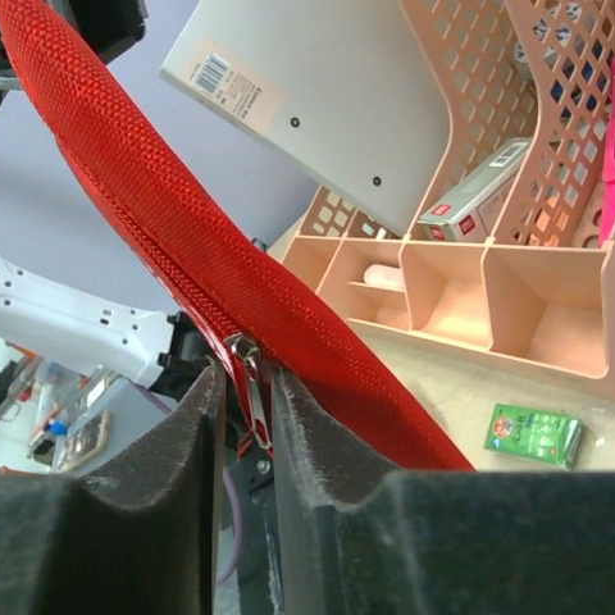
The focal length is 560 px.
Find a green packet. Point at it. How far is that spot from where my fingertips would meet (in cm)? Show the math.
Where the fingertips would meet: at (247, 373), depth ≈ 15.0 cm
Green packet: at (532, 434), depth ≈ 37.2 cm
Forward = object depth - fingertip depth = 37.2 - 15.0 = 22.2 cm
Right of the fingertips ≈ 18.9 cm
Down from the fingertips ≈ 6.4 cm
Straight-line distance = √(forward² + right² + down²) = √(22.2² + 18.9² + 6.4²) = 29.8 cm
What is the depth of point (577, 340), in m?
0.396
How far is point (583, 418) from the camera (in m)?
0.370
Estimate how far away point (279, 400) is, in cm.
11.5
